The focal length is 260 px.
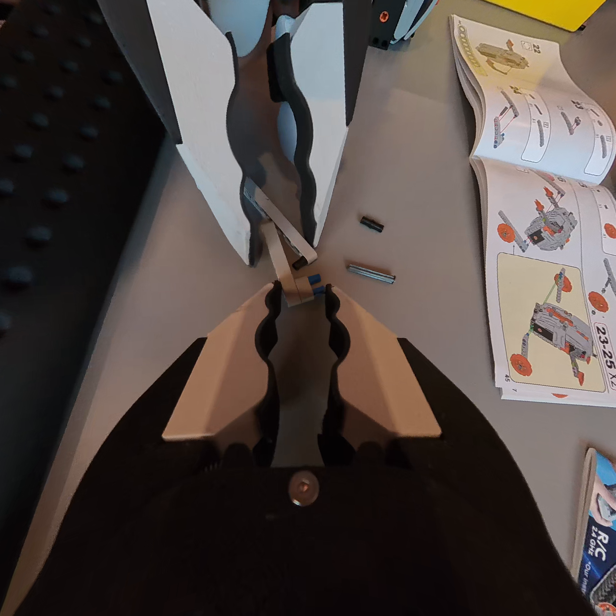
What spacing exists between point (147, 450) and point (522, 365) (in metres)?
0.204

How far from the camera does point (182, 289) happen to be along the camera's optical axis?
0.146 m

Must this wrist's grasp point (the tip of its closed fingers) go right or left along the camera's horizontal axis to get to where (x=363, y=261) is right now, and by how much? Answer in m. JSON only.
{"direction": "right", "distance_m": 0.038}

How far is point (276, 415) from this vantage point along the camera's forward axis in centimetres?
13.2

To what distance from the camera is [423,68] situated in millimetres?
234

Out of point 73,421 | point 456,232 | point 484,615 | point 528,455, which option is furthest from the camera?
point 456,232

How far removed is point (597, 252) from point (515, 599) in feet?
0.871

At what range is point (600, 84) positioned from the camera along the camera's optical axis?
27.4cm

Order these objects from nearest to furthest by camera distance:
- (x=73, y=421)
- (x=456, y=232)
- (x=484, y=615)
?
1. (x=484, y=615)
2. (x=73, y=421)
3. (x=456, y=232)

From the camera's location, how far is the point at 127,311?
138 millimetres

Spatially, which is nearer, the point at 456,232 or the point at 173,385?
the point at 173,385

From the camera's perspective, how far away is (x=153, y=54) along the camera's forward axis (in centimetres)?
8.7

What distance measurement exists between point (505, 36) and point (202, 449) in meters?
0.437

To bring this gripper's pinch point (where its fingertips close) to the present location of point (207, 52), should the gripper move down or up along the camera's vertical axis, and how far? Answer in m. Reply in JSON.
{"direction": "up", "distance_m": 0.078}

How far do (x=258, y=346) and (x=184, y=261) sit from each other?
9.0 cm

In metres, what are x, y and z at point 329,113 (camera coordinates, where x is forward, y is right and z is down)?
(0.119, 0.010, -0.089)

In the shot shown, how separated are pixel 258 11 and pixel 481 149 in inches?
7.41

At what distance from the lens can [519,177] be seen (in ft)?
0.655

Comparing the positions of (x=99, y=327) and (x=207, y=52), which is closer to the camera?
(x=207, y=52)

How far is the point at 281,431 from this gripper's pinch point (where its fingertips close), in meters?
0.081

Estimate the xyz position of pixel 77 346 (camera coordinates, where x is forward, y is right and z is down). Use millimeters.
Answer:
(121, -108, 18)

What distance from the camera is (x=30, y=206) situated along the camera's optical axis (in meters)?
0.124

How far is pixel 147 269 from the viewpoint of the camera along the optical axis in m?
0.146

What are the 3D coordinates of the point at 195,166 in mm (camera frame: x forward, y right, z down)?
(109, -48, -60)

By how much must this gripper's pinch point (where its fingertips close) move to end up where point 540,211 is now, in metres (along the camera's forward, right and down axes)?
(0.042, 0.177, -0.059)

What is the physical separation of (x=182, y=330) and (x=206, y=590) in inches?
4.65

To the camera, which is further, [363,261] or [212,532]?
[363,261]
